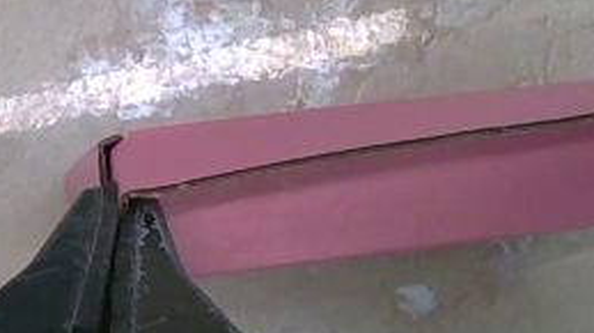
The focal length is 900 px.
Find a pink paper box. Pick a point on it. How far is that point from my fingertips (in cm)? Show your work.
Where the fingertips would meet: pixel (121, 222), depth ≈ 14.8 cm
Pink paper box: pixel (464, 168), depth ≈ 15.7 cm
Ahead = object depth - fingertip depth = 15.7 - 14.8 = 0.9 cm
Right of the fingertips ≈ 6.0 cm
Down from the fingertips ≈ -0.8 cm
Distance = √(ahead² + right² + down²) = √(0.9² + 6.0² + (-0.8)²) = 6.1 cm
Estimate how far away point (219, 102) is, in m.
0.24
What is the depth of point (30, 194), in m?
0.23
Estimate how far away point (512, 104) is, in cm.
15.7
